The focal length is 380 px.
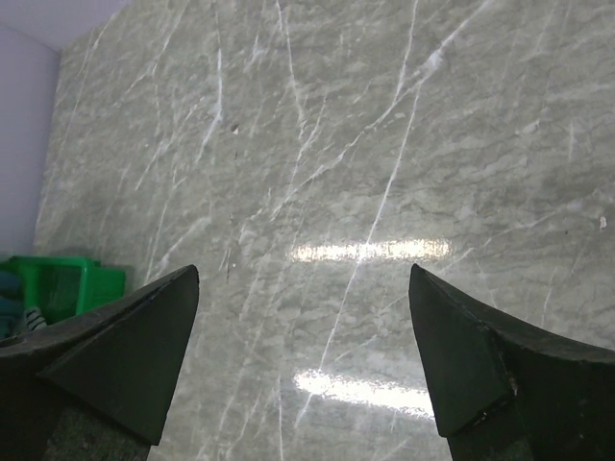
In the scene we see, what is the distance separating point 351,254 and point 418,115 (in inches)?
5.35

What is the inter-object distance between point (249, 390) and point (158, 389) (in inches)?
11.53

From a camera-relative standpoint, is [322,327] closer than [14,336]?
Yes

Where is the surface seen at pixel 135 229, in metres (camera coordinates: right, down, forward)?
(-0.253, 0.000, 0.527)

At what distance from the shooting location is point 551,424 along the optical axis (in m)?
0.061

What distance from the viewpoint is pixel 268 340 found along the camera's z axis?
0.377 metres

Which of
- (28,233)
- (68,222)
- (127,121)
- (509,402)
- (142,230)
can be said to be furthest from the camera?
(28,233)

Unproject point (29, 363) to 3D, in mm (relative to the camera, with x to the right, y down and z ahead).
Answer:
(-48, 23, 63)

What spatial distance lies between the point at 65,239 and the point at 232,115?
39.5 centimetres

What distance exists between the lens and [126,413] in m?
0.094

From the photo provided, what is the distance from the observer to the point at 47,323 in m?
0.576

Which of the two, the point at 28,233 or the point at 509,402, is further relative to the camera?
the point at 28,233

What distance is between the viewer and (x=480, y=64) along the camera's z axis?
1.005ft

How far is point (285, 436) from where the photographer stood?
34.9cm

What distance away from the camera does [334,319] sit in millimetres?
341

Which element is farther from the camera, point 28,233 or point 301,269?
point 28,233

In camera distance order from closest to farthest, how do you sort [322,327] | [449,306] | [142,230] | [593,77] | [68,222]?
[449,306] < [593,77] < [322,327] < [142,230] < [68,222]

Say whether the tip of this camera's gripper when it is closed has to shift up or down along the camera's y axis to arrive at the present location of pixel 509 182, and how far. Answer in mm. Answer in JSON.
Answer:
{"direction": "up", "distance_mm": 53}

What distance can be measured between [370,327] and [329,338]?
4.2cm

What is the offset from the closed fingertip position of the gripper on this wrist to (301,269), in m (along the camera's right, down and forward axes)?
(-0.008, 0.021, 0.220)

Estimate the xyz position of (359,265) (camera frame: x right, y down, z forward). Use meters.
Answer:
(0.040, 0.033, 0.336)

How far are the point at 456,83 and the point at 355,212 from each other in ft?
0.456

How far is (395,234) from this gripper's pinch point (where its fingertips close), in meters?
0.189

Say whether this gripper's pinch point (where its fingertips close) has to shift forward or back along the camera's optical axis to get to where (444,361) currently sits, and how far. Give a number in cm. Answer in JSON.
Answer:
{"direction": "back", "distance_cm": 4.3}

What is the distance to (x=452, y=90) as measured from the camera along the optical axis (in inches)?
12.44

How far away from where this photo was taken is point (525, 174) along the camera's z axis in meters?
0.277

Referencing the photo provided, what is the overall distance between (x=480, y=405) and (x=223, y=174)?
40.5 centimetres
